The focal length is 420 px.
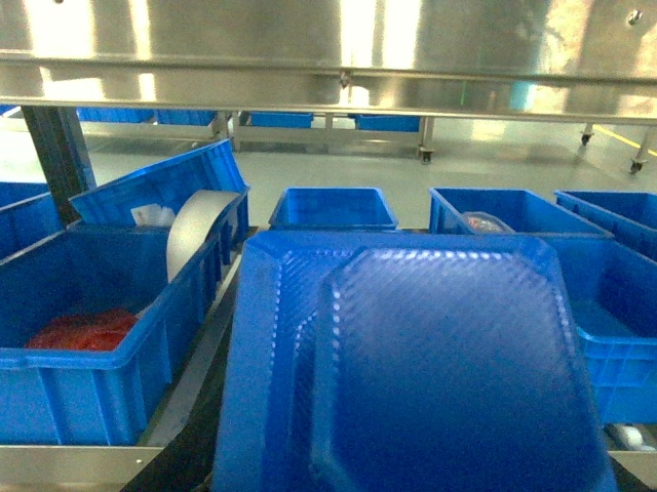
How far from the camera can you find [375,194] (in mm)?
1374

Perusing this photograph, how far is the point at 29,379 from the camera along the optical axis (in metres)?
0.503

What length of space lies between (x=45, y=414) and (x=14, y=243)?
2.226 feet

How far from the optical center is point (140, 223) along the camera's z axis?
38.50 inches

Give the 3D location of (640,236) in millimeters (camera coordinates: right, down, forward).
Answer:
(759, -52, 1038)

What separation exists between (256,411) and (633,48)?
0.358 metres

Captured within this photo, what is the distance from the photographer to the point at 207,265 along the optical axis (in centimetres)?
89.7

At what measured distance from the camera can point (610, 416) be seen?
63.3 centimetres

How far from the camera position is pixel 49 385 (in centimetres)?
49.9

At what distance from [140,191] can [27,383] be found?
1.791 feet

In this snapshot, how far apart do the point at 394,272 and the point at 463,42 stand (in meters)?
0.264

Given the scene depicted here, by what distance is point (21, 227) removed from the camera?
1.023m

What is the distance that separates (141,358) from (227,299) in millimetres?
380

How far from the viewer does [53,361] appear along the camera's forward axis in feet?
1.597

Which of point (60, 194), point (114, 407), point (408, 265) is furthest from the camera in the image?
point (60, 194)

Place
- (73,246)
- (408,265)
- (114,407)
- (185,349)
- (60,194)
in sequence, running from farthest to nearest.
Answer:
(60,194) → (73,246) → (185,349) → (114,407) → (408,265)

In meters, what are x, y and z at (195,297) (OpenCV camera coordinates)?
(-0.281, 0.081, 0.818)

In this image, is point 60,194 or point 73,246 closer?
point 73,246

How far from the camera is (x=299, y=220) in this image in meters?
1.403

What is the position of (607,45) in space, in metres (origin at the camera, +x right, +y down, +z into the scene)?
(0.188, -0.149, 0.289)

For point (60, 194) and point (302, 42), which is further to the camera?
point (60, 194)

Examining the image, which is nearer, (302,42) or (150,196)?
(302,42)

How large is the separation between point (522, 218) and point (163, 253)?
3.729 feet
